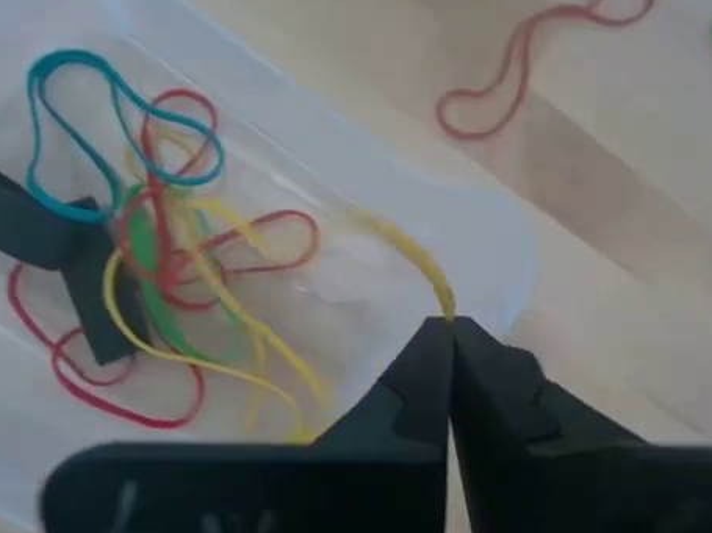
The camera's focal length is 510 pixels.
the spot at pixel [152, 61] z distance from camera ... 210 millimeters
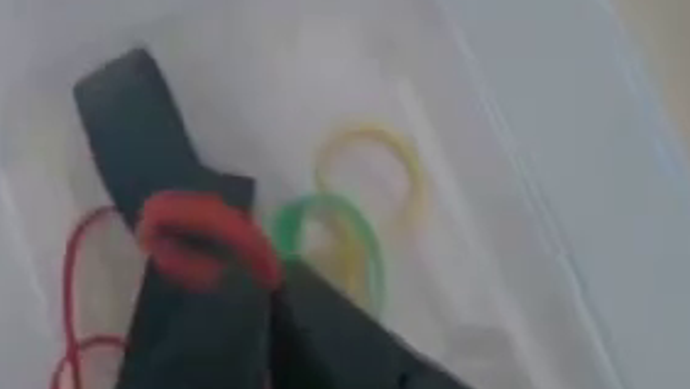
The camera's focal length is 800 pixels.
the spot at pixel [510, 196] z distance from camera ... 195 millimeters
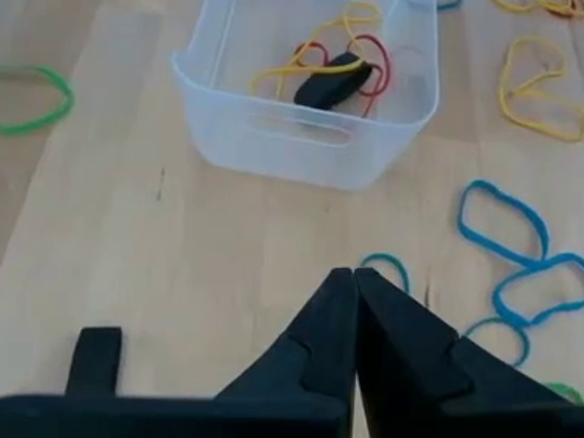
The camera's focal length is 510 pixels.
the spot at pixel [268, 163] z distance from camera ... 305 millimeters
